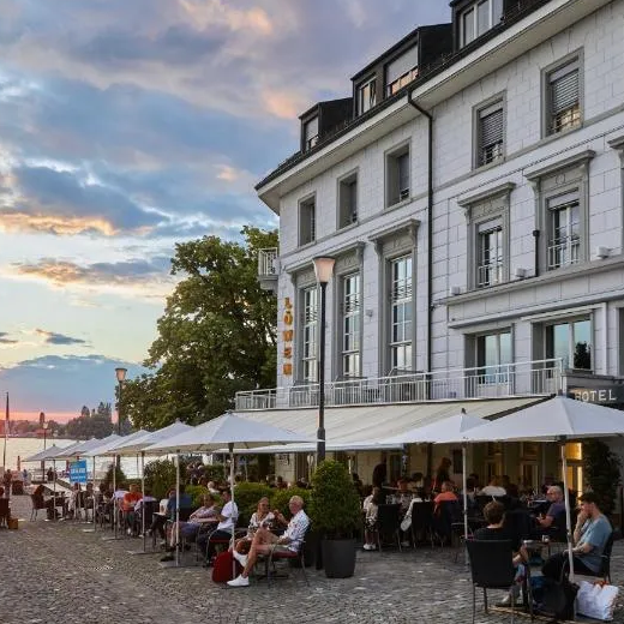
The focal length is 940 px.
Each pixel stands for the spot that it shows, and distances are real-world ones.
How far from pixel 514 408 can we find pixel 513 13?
34.9 ft

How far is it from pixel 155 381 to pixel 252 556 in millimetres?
33815

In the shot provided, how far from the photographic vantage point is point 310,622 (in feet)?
36.2

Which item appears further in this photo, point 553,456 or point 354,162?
point 354,162

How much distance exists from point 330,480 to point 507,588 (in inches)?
195

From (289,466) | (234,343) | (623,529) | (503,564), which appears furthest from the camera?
(234,343)

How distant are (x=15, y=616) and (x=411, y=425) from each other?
12304mm

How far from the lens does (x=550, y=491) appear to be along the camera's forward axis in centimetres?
1543

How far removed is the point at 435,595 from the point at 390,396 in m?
16.6

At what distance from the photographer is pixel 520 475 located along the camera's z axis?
2410cm

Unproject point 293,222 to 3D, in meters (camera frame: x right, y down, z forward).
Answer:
(-0.75, -3.61, 38.10)

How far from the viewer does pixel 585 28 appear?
22.5m

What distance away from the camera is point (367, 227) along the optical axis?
3230 centimetres

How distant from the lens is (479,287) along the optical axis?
26319 millimetres

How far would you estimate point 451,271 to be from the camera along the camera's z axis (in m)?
27.5

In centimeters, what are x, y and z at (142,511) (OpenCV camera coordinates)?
(-381, 448, 2129)

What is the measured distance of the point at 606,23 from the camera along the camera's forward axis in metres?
21.8

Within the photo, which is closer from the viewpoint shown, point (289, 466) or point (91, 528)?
point (91, 528)

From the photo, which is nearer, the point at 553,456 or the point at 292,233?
the point at 553,456

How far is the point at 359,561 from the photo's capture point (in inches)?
657

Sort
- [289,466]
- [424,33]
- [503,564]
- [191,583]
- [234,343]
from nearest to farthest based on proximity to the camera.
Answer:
[503,564] < [191,583] < [424,33] < [289,466] < [234,343]

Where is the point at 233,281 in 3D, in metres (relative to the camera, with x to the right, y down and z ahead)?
(-3.90, -1.52, 46.98)

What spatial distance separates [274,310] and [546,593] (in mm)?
36599
